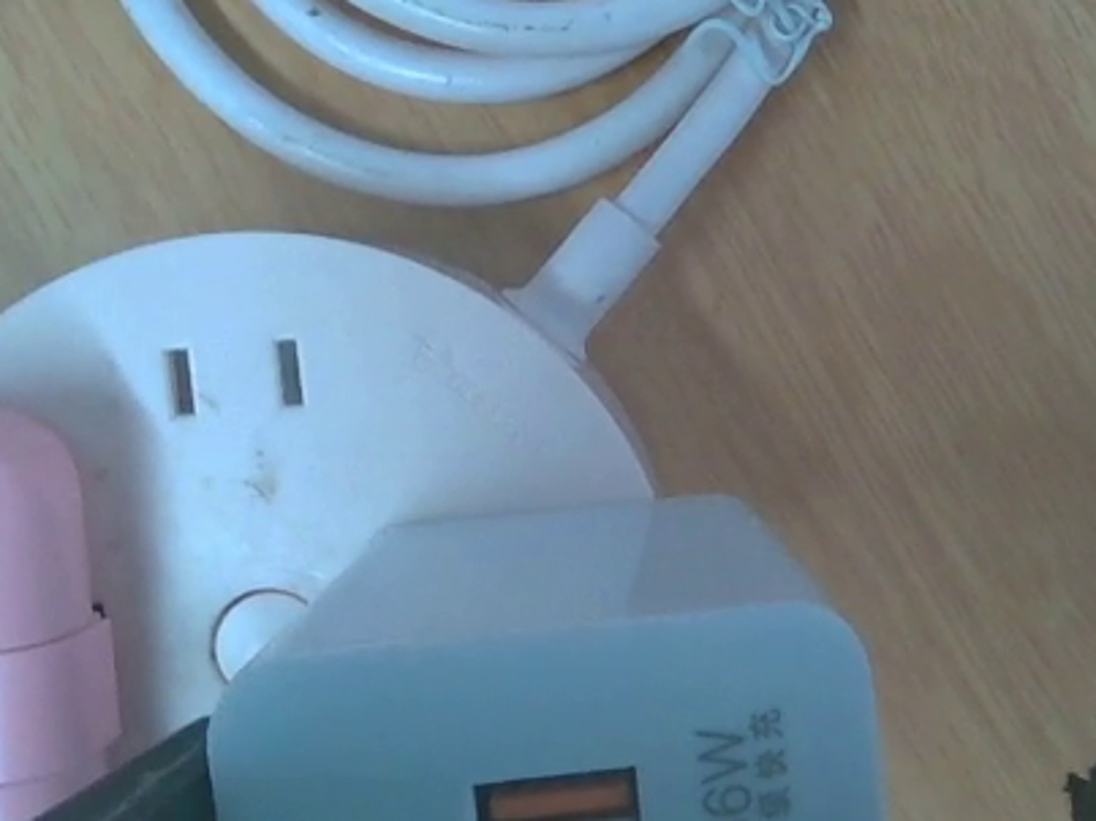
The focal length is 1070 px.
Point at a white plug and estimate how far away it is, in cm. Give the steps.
Position in the image: (558, 746)
Edges: (216, 792), (871, 700)
Size in the image = sqrt((871 - 216)**2 + (792 - 700)**2) = 661 px
Actual size ~ 4.8 cm
Distance = focal length * actual size / size in the image = 1070 * 4.8 / 661 = 7.8 cm
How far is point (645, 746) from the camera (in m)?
0.079
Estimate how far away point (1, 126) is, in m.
0.147
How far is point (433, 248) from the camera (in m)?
0.152
